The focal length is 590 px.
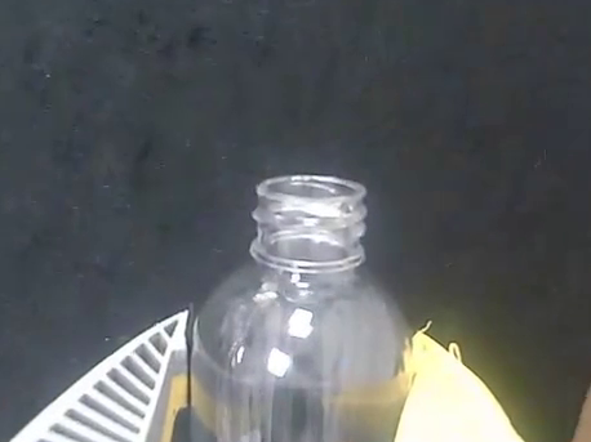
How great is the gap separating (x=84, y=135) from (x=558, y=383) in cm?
20.9

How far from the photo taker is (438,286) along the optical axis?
23.4cm

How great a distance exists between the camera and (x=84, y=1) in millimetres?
257

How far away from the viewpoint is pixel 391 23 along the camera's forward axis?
0.27 meters

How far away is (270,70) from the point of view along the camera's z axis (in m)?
0.26

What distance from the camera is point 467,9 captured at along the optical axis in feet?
0.92

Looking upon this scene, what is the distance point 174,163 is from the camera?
0.24 meters

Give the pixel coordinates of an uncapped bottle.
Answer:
(307,219)

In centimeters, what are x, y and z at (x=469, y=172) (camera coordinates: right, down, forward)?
(7.3, -2.0, 25.3)

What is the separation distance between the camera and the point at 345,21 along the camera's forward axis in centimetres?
27.0

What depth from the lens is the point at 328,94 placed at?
0.26m

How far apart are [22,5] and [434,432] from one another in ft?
0.81

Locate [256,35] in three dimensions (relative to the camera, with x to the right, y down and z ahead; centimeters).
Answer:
(-1.7, -8.2, 26.2)

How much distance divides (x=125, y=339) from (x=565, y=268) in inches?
6.91

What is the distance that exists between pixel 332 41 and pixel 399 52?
0.099ft
